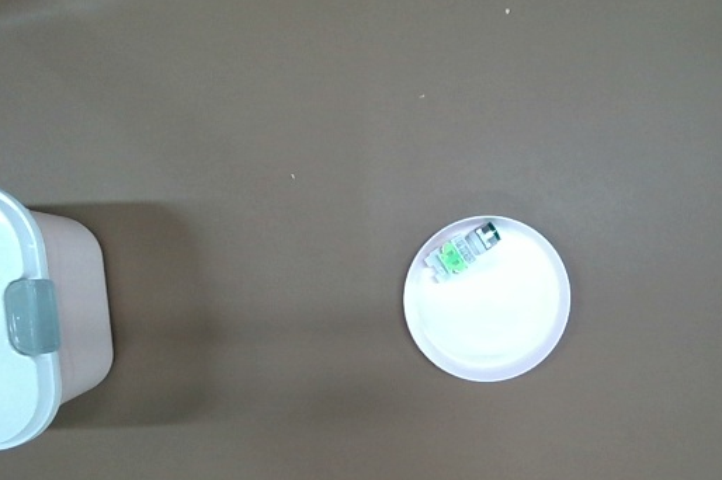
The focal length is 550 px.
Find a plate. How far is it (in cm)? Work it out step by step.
Position in the image: (492, 340)
Edge pixels: (403, 299), (570, 299)
Apparent span = 570 - 403 = 167 px
Physical span ≈ 18.6 cm
Distance from the camera = focal length · physical span / apparent span = 550 · 18.6 / 167 = 61.3 cm
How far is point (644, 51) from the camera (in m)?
0.587
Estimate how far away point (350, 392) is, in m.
0.631
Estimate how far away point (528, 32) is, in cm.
58.4
